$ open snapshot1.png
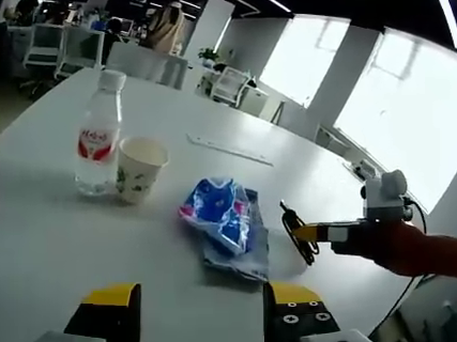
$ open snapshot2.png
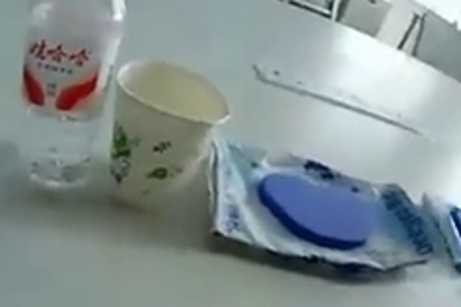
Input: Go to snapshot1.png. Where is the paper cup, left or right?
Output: left
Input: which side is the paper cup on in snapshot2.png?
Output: left
